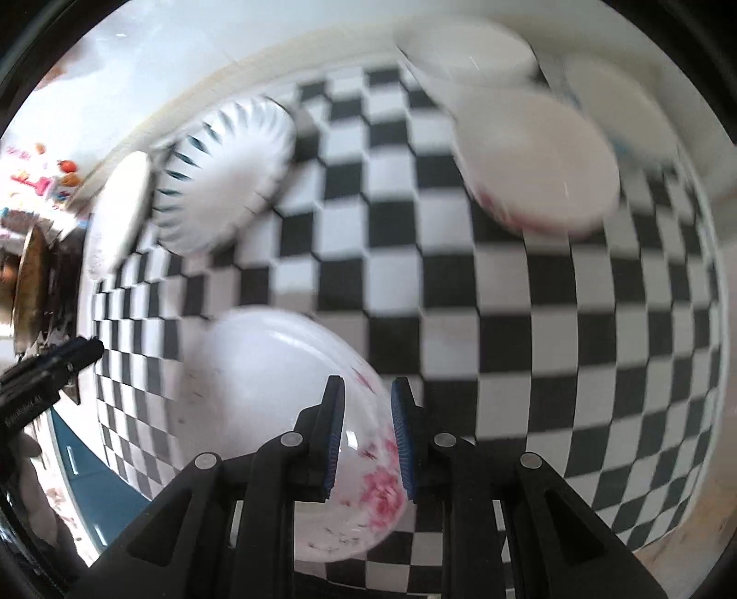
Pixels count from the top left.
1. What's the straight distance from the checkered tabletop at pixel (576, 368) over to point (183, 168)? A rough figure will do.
Approximately 0.44m.
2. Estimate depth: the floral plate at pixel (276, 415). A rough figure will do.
Approximately 0.18m.
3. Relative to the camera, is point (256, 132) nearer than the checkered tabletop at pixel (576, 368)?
No.
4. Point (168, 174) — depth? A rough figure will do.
Approximately 0.25m.
